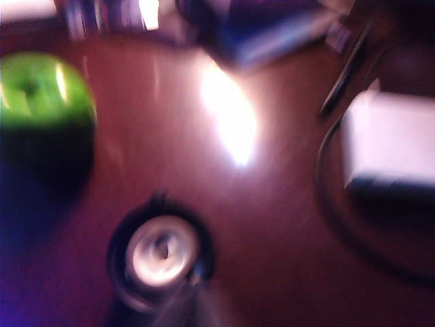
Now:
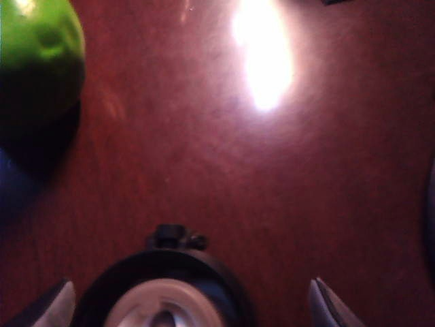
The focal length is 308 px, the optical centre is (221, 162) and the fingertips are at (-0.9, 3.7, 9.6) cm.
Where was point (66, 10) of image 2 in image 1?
[84, 95]
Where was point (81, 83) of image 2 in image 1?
[93, 138]
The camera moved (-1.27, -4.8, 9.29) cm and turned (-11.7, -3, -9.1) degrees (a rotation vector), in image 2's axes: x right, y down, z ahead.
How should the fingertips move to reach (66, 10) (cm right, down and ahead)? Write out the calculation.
Match in image 1: (84, 95)
Lens distortion: small
Without the rotation = (84, 95) rotated by (11.7, 3, 9.1) degrees = (111, 6)
Parallax in x = 111 - 66 = 45 px
Pixels from centre = 111 - 221 = -110 px
Depth = (focal length × move right - pixels from centre × move ahead) / parallax = (308 × (-1.27) - (-110) × 9.29) / 45 = (-391.16 - (-1021.9)) / 45 = 630.74 / 45 = 14.0 cm
Right of the camera = (x - centre x) × depth / focal length = (66 - 221) × 14.0 / 308 = -7.0 cm
Down from the camera = (y - centre y) × depth / focal length = (10 - 162) × 14.0 / 308 = -6.9 cm
From the fingertips = (right, down, depth) - fingertips = (-7.0, -6.9, 14.0) - (-0.9, 3.7, 9.6) = (-6.1, -10.6, 4.4) cm
Is that point where the fingertips would close? no
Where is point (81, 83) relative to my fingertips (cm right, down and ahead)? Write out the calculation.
Match in image 1: (93, 138)
Lens distortion: small
Without the rotation = (93, 138) rotated by (11.7, 3, 9.1) degrees = (117, 55)
Parallax in x = 117 - 81 = 36 px
Pixels from centre = 117 - 221 = -104 px
Depth = (focal length × move right - pixels from centre × move ahead) / parallax = (308 × (-1.27) - (-104) × 9.29) / 36 = (-391.16 - (-966.16)) / 36 = 575 / 36 = 16.0 cm
Right of the camera = (x - centre x) × depth / focal length = (81 - 221) × 16.0 / 308 = -7.3 cm
Down from the camera = (y - centre y) × depth / focal length = (83 - 162) × 16.0 / 308 = -4.1 cm
From the fingertips = (right, down, depth) - fingertips = (-7.3, -4.1, 16.0) - (-0.9, 3.7, 9.6) = (-6.4, -7.8, 6.4) cm
Is that point where the fingertips would close? no
